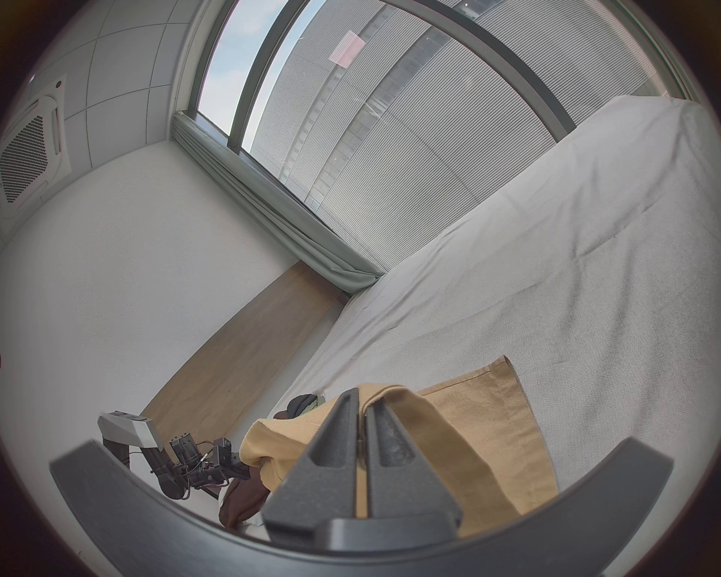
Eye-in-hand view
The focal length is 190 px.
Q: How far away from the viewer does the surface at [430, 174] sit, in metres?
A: 0.86m.
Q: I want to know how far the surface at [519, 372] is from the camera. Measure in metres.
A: 0.18m.
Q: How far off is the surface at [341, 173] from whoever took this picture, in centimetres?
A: 106cm.
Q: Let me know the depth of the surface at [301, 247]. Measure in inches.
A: 49in.
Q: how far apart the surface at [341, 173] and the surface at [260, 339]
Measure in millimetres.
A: 1065mm.
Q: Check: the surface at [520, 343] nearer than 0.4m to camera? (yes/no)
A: Yes.
